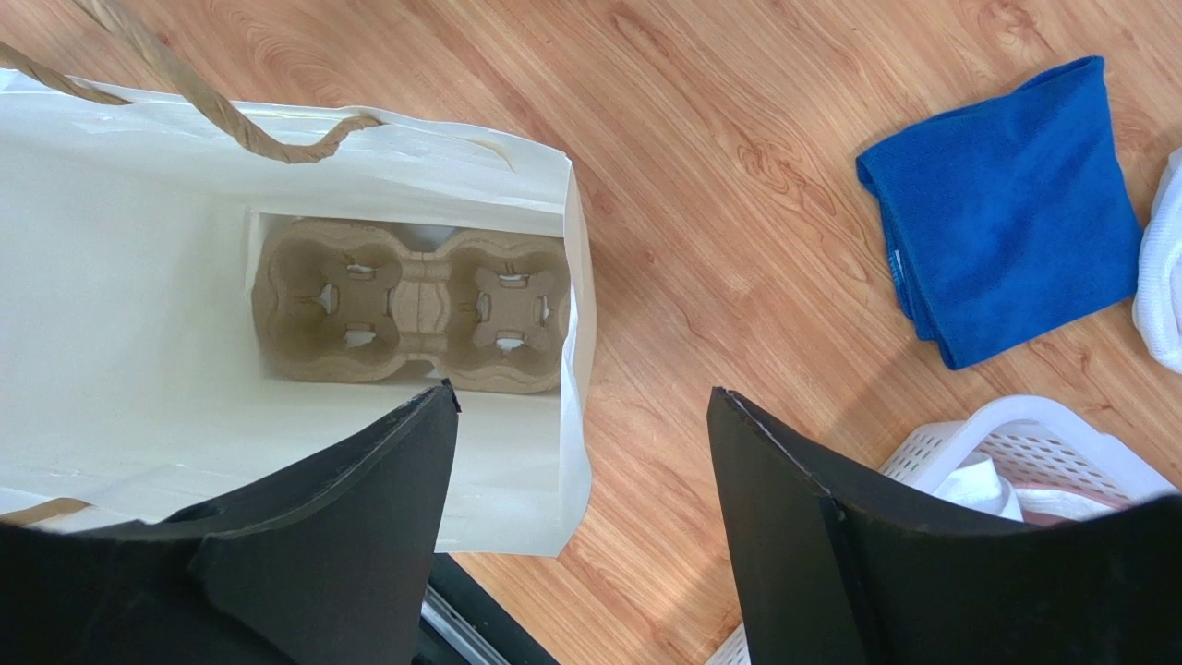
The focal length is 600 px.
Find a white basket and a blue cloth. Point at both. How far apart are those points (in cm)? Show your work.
White basket: pixel (1048, 449), depth ≈ 35.2 cm
Blue cloth: pixel (995, 181), depth ≈ 38.2 cm
Difference in the image plane ≈ 16.8 cm
Depth difference = 38.2 - 35.2 = 3.0 cm
Straight-line distance = sqrt(difference in the image plane^2 + depth difference^2) = sqrt(16.8^2 + 3.0^2) = 17.1 cm
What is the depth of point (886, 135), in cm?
41.5
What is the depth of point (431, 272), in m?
0.420
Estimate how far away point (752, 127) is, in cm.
41.5
